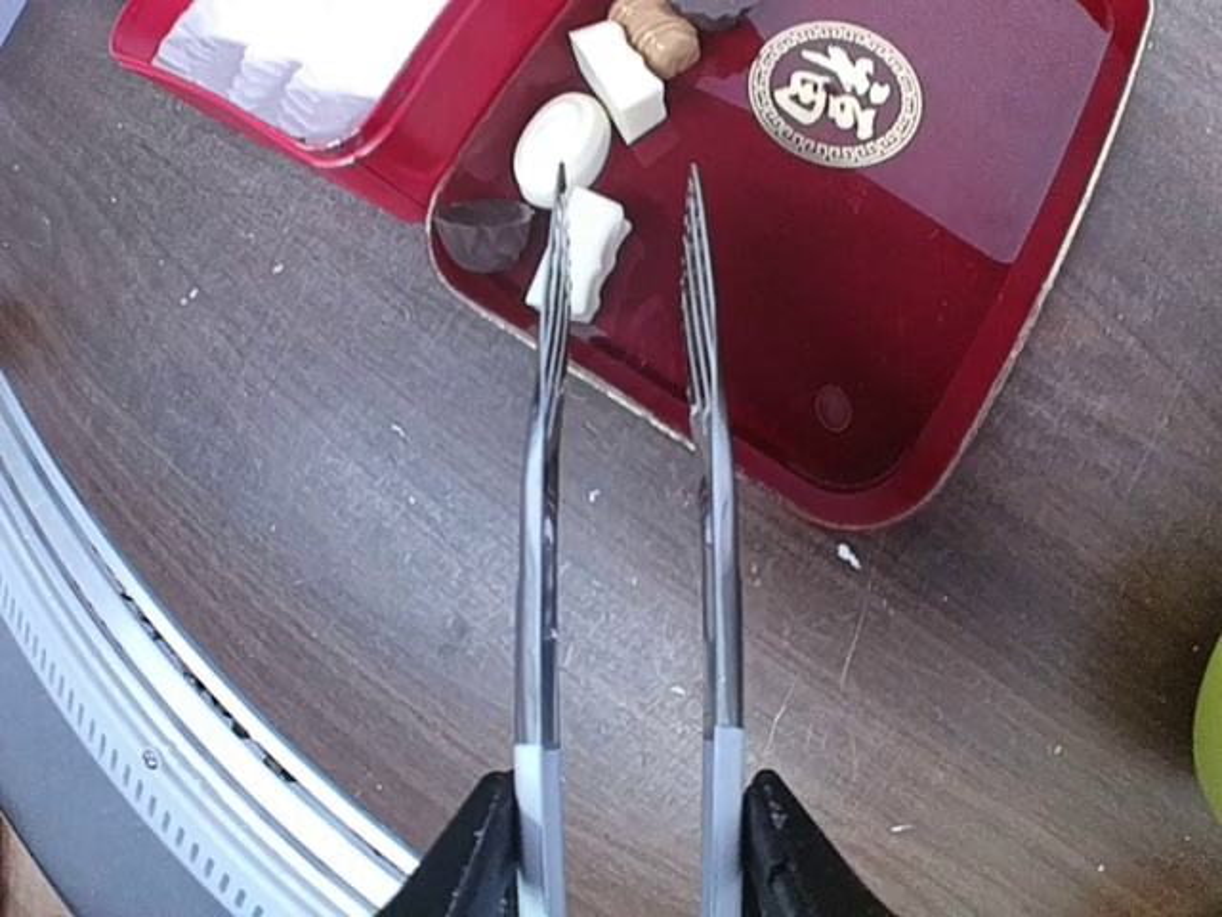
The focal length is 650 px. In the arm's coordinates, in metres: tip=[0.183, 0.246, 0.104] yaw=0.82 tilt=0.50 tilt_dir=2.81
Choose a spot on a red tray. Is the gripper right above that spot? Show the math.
Red tray: pixel (884, 285)
Spot straight below the gripper: (699, 649)
Error right in the picture ≈ 0.058 m
Error up in the picture ≈ 0.105 m
Picture right, in the arm's axes = (cos(yaw), sin(yaw)) = (cos(0.82), sin(0.82)) = (0.682, 0.731)
Picture up, in the arm's axes = (-sin(yaw), cos(yaw)) = (-0.731, 0.682)
Move = error right × picture right + error up × picture up = 0.058 × (0.682, 0.731) + 0.105 × (-0.731, 0.682) = (-0.037, 0.114) m
Target = tip + move = (0.183, 0.246) + (-0.037, 0.114) = (0.146, 0.360) m
Length of the move = √((-0.037)² + 0.114²) = 0.120 m
Lined up (within 0.02 m)? 0.120 ≥ 0.02, so no
